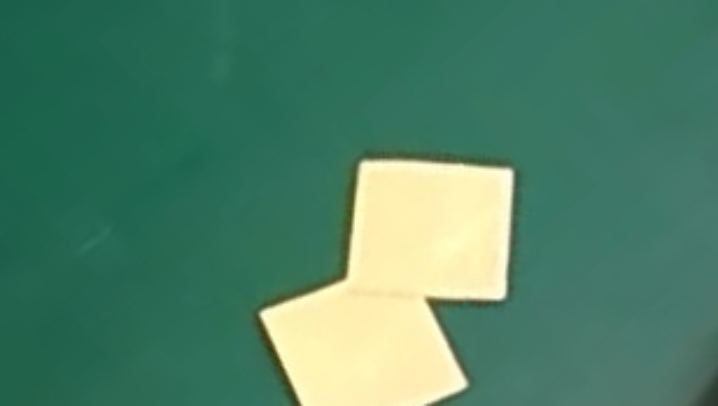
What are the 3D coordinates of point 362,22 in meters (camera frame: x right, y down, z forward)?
(0.000, -0.019, 0.178)

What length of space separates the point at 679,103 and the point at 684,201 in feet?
0.040

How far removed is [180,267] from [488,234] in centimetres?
3.0

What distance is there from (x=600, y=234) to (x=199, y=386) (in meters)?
0.042

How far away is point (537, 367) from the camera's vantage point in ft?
0.518

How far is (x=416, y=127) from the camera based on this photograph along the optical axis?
0.171 meters

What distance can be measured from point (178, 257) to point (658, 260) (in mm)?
47

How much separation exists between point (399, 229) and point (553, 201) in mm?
16

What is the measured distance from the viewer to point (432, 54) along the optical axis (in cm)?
17.6

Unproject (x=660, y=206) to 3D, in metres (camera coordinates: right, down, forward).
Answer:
(0.030, 0.000, 0.165)

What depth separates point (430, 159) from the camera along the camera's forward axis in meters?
0.169

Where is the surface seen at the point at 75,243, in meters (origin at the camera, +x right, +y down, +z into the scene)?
(-0.028, 0.004, 0.166)

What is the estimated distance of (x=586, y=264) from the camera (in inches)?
6.41

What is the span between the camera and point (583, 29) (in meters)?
0.178

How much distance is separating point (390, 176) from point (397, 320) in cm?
1.6

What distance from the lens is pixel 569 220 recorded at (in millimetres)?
165

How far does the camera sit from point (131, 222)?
16.6cm

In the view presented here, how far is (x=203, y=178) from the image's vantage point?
0.169 m
